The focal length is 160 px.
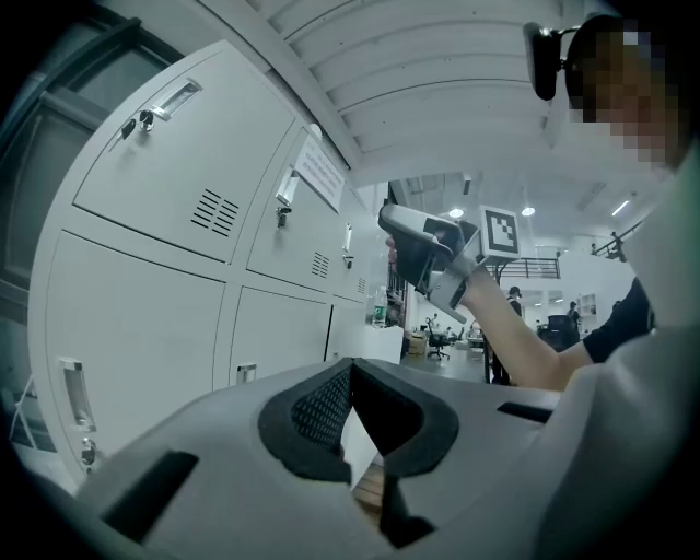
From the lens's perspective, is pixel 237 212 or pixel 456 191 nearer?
pixel 237 212

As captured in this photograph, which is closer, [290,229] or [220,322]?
[220,322]

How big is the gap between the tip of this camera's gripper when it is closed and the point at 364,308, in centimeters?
64.3

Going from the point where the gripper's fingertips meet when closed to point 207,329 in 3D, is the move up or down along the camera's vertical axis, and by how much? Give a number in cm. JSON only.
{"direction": "down", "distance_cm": 2.8}

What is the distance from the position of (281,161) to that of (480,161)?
5.049ft

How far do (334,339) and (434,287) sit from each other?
1.334ft

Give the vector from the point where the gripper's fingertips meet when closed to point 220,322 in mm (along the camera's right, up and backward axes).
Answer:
(-221, -19, -117)

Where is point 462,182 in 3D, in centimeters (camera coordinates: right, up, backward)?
(304.2, 261.7, -360.9)

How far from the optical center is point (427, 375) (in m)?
0.08

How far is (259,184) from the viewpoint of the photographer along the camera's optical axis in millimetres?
278

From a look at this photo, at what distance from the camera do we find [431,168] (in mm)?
1204

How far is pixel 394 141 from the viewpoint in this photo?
124.6 cm

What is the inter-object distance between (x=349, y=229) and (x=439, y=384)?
1.925ft

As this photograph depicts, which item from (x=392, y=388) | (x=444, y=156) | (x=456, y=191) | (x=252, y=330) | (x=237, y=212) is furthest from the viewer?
(x=456, y=191)

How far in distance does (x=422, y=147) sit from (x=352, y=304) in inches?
59.37

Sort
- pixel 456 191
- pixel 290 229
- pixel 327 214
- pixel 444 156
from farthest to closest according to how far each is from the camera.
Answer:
pixel 456 191 > pixel 444 156 > pixel 327 214 > pixel 290 229

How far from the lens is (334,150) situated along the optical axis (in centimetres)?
126.9

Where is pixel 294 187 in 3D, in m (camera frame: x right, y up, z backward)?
(-0.133, 0.219, -0.359)

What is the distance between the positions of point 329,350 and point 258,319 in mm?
275

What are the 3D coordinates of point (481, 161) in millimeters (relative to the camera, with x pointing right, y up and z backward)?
(1067, 950, -957)

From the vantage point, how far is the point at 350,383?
9.6cm

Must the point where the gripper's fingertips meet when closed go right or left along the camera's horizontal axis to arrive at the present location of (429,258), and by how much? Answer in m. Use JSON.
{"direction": "right", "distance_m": 0.108}

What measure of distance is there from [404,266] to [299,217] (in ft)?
0.92

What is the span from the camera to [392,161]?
1.28m

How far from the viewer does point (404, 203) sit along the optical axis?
4.58 m

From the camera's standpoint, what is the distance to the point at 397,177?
4.598 feet

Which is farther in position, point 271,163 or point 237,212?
point 271,163
